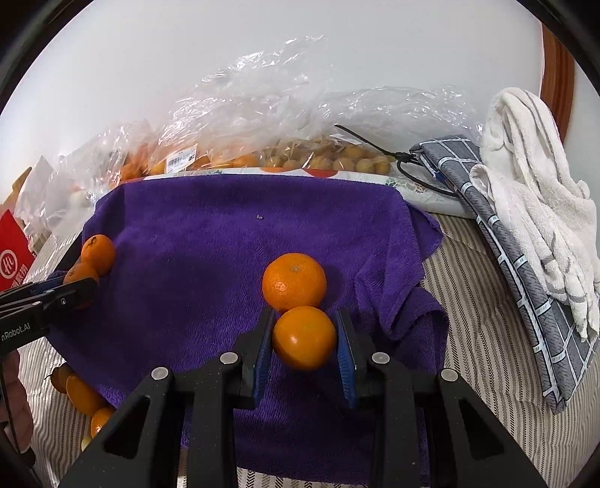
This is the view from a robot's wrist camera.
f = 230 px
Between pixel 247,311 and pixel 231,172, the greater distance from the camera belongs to pixel 231,172.
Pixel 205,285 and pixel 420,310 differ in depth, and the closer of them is pixel 420,310.
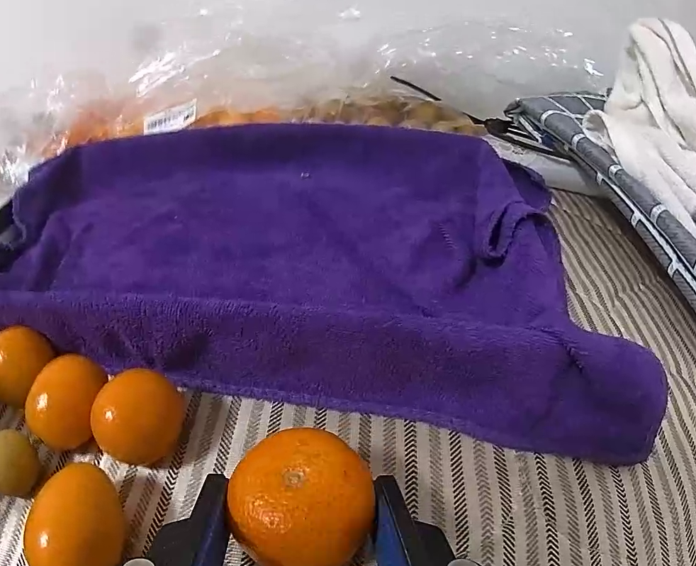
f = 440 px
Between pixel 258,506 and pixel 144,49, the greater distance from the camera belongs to pixel 144,49.
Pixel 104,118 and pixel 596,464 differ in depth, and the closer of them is pixel 596,464.
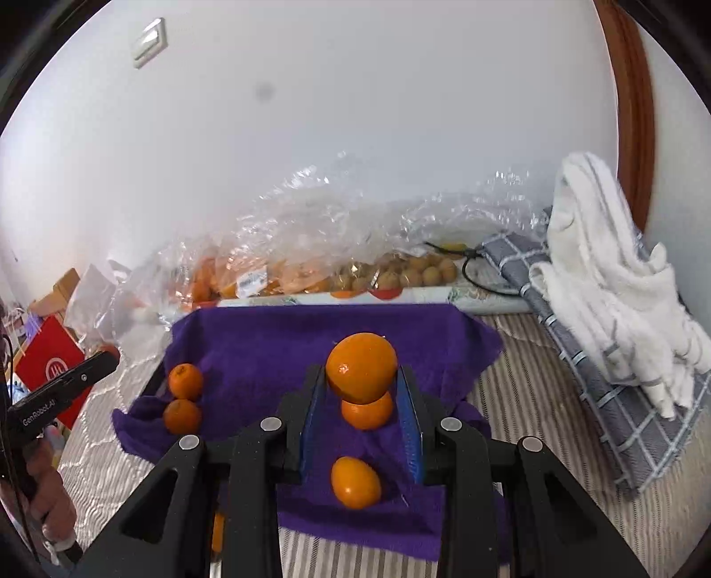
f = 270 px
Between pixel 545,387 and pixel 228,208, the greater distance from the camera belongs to pixel 228,208.
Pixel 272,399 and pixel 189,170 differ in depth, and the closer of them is pixel 272,399.
